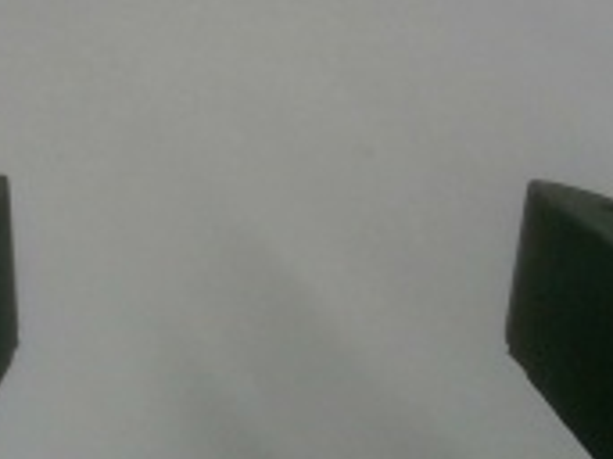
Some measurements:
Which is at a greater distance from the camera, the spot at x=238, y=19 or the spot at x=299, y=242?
The spot at x=238, y=19.
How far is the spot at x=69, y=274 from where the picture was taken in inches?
About 7.8 inches.
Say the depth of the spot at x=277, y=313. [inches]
About 7.7 inches.
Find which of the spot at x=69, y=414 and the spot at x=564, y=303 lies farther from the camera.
The spot at x=69, y=414.
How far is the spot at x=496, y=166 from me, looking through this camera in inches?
About 8.7 inches.
